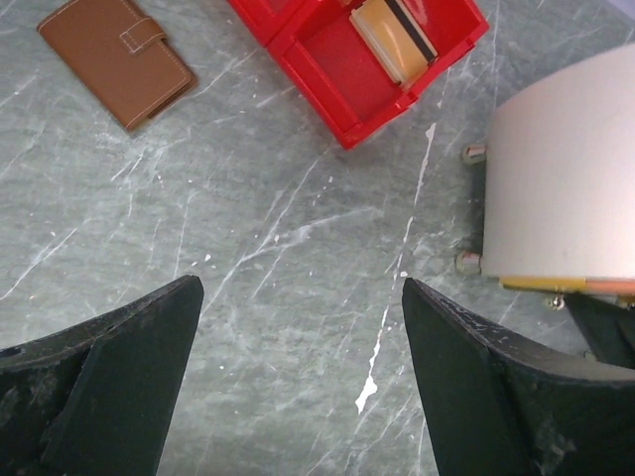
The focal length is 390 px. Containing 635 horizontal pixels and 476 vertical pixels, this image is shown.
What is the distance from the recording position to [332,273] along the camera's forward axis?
396 millimetres

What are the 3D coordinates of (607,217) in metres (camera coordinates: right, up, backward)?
(0.201, 0.016, -0.266)

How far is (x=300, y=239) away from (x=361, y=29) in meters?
0.230

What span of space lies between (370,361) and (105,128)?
335 mm

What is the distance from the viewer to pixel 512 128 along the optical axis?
1.117 ft

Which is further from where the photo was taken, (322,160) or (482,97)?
(482,97)

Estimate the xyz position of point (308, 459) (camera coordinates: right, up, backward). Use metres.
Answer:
(-0.008, -0.215, -0.379)

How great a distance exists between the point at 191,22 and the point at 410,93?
215 millimetres

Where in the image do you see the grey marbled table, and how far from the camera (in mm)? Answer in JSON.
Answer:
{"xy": [248, 228], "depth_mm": 371}

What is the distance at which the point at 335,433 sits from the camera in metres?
0.389

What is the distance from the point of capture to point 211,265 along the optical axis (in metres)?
0.359

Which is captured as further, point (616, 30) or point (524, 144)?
point (616, 30)

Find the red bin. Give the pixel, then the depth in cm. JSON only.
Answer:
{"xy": [332, 104], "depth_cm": 36.1}

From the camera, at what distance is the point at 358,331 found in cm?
40.2

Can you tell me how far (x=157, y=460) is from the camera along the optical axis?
113 mm

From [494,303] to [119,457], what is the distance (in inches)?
17.68

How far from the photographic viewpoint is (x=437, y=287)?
434mm

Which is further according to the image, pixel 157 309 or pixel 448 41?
pixel 448 41

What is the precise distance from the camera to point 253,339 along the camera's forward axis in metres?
0.368
